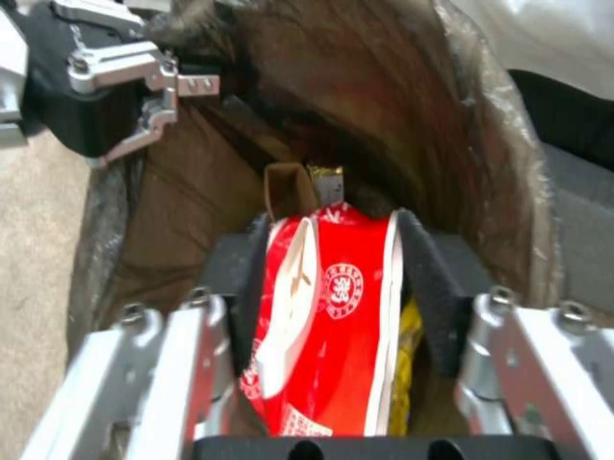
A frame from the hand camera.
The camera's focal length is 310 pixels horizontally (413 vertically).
Operator: Depth of the surface at (544, 140) from the viewer?
Robot: 319 mm
Operator: please estimate depth for the surface at (574, 247)
Robot: 325 mm
Operator: What distance separates the surface at (558, 180) from the camera?
Robot: 306 mm
Operator: From the camera, how far is the surface at (572, 167)?
Robot: 306 mm
Operator: Kindly provide the distance between the surface at (558, 180) and the surface at (544, 140).
Robot: 35 mm
